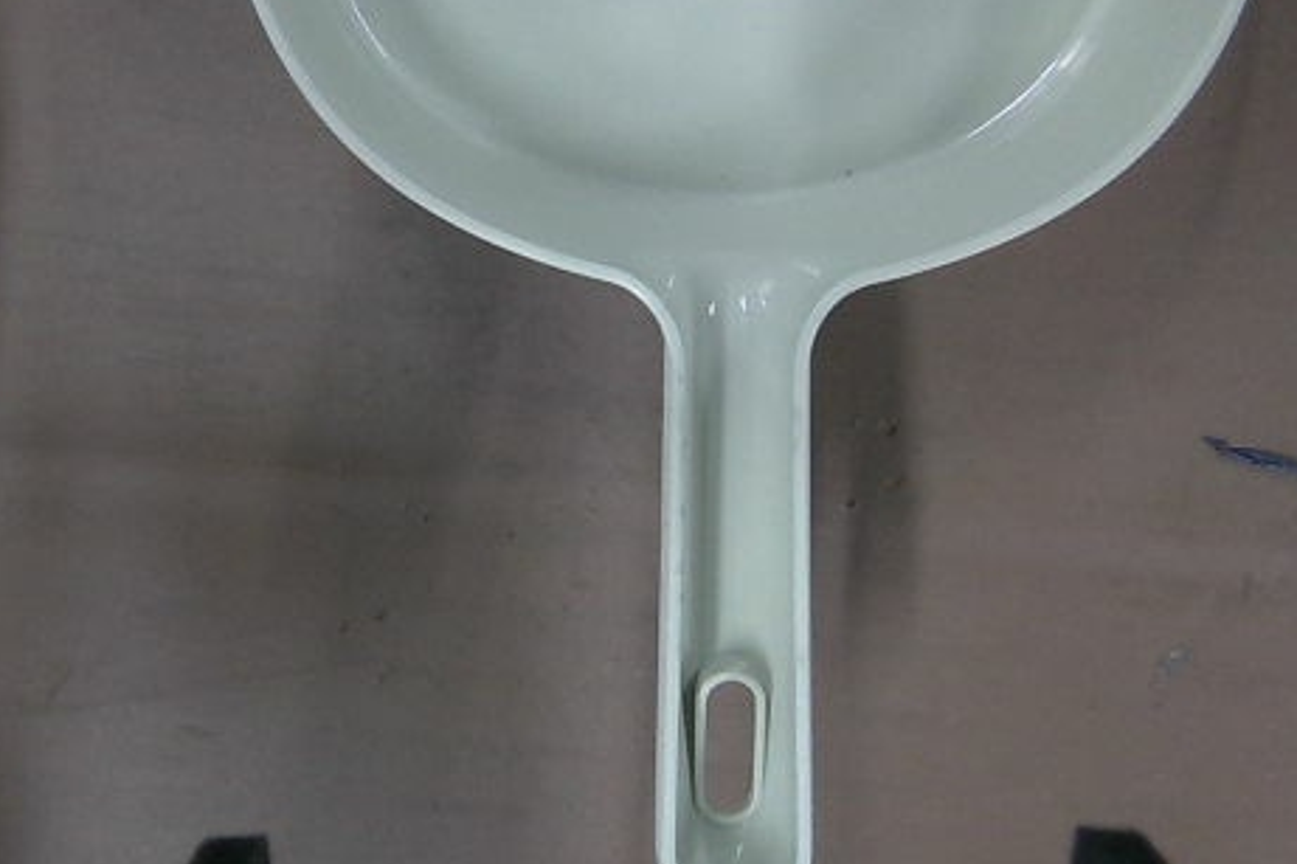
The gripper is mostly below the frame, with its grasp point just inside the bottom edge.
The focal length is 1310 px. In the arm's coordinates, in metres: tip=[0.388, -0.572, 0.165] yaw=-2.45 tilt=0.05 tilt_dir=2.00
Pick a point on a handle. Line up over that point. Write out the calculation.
Handle: at (735, 648)
Spot straight below the gripper: (625, 504)
Gap right in the image: about 0.019 m
Gap up in the image: about -0.011 m
Image right, in the arm's axes = (cos(yaw), sin(yaw)) = (cos(-2.45), sin(-2.45)) = (-0.770, -0.638)
Image up, in the arm's axes = (-sin(yaw), cos(yaw)) = (0.638, -0.770)
Move = gap right * image right + gap up * image up = 0.019 * (-0.770, -0.638) + (-0.011) * (0.638, -0.770) = (-0.022, -0.004) m
Target = tip + move = (0.388, -0.572) + (-0.022, -0.004) = (0.366, -0.576) m
Length of the move = sqrt((-0.022)^2 + (-0.004)^2) = 0.022 m
Lined up before moving (within 0.02 m)? 0.022 >= 0.02, so no
